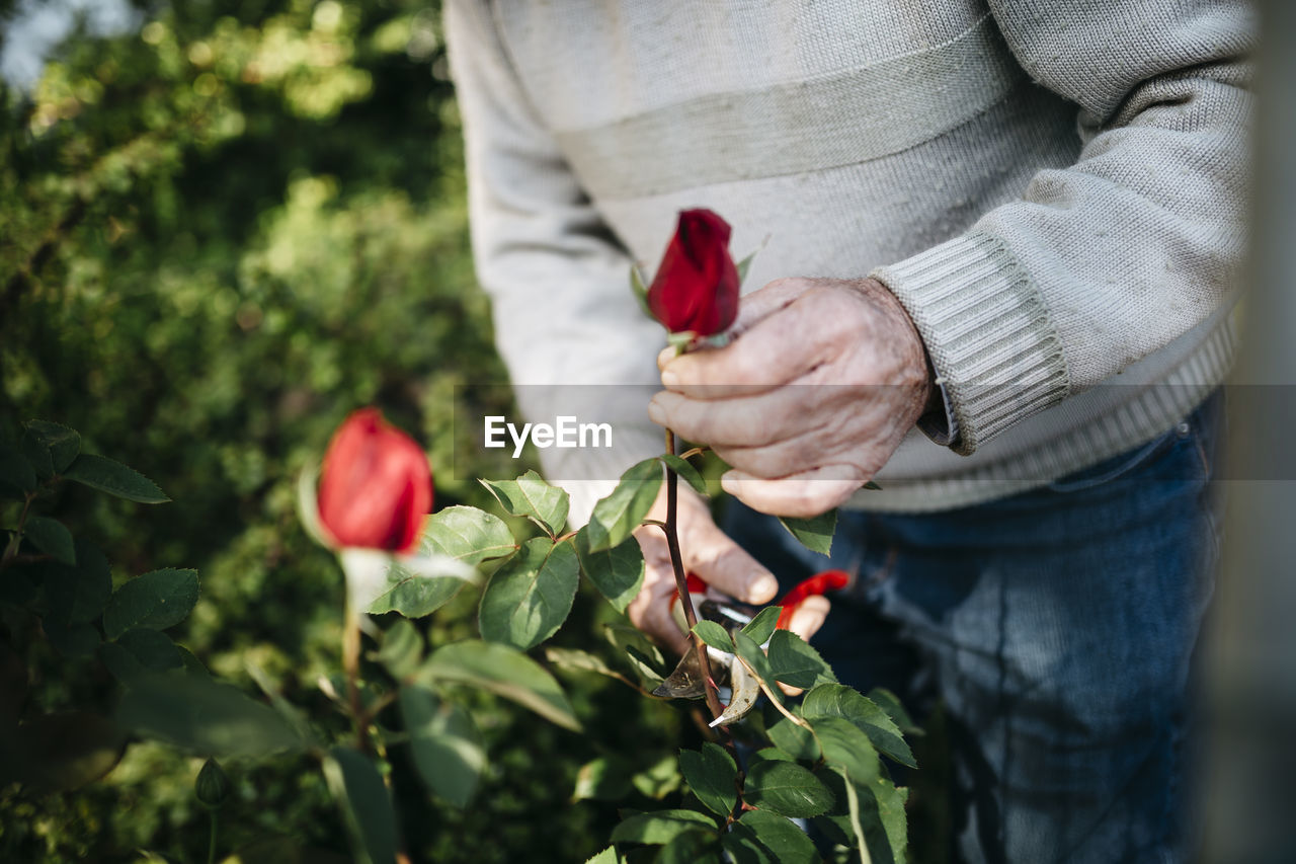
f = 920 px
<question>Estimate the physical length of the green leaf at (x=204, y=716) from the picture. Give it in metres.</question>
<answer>Roughly 0.06m.</answer>
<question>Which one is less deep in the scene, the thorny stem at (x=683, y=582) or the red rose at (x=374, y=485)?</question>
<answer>The red rose.</answer>
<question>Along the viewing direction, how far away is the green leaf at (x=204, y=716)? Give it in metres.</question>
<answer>Roughly 0.32m.</answer>
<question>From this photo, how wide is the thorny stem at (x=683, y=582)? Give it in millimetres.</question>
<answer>Roughly 5mm.</answer>
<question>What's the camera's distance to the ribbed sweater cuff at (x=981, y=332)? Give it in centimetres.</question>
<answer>Roughly 49cm.</answer>
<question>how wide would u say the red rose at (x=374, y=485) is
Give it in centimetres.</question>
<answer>Roughly 4cm.</answer>
